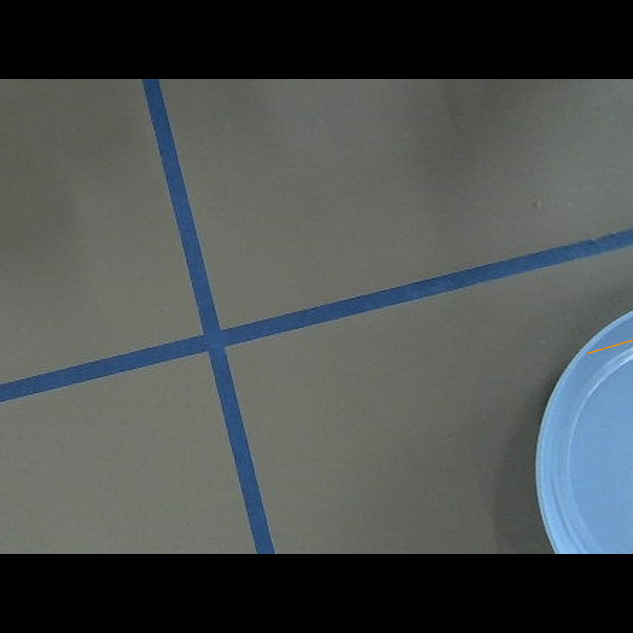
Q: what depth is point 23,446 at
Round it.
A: 37 cm
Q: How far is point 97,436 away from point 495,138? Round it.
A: 29 cm
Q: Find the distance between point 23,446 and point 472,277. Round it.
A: 28 cm
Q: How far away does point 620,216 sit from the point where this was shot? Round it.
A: 41 cm
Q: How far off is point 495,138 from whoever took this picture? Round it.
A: 41 cm
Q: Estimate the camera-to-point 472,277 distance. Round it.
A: 40 cm
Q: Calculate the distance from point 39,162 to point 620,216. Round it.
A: 35 cm
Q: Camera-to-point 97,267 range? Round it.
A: 38 cm
